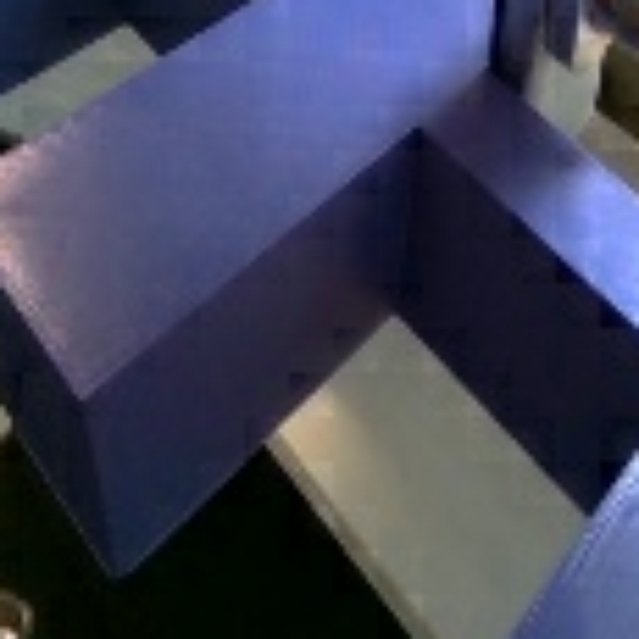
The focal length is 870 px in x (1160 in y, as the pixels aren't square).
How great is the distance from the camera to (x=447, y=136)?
0.376 ft

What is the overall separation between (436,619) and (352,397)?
12.0cm

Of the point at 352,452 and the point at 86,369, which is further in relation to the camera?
the point at 352,452

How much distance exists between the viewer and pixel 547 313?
0.367 ft

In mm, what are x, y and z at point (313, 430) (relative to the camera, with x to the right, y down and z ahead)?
(-1, 30, 319)

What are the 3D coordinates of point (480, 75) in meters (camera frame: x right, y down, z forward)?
(0.023, -0.026, 0.122)

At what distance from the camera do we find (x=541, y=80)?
124 millimetres

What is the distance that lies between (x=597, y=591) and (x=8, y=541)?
11.9 cm

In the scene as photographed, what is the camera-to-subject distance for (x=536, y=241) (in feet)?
0.355

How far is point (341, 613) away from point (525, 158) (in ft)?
0.199

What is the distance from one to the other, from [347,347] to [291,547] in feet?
0.103

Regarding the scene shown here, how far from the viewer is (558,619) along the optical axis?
0.083 metres

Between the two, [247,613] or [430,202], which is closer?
[430,202]

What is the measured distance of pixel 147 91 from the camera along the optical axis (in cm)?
11.4

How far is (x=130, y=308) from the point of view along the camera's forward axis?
9.8 cm

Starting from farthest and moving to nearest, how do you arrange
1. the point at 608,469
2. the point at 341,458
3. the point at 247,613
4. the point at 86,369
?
the point at 341,458
the point at 247,613
the point at 608,469
the point at 86,369

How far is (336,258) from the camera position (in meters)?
0.115

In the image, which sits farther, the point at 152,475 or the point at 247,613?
the point at 247,613

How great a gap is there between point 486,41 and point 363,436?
227 millimetres

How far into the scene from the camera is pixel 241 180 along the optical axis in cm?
10.9

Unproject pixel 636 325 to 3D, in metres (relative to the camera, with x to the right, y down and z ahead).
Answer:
(0.038, 0.001, 0.101)

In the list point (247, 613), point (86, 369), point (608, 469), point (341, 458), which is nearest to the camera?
point (86, 369)
